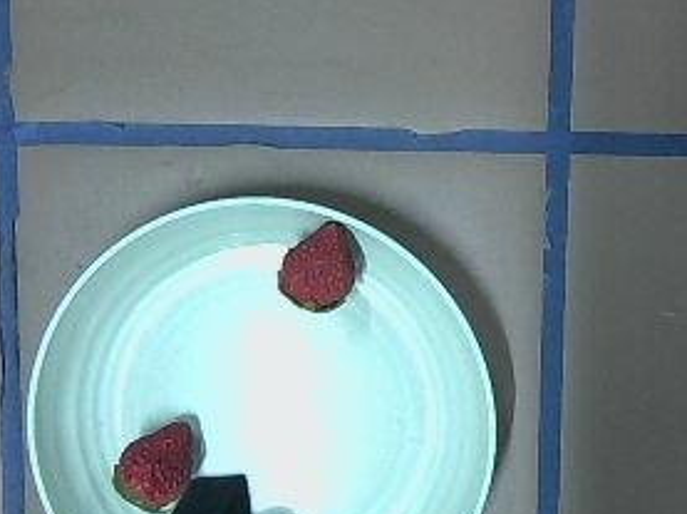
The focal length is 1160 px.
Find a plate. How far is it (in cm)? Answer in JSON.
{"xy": [355, 410], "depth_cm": 50.3}
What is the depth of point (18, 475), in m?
0.52
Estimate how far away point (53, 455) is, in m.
0.50
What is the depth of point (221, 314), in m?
0.50
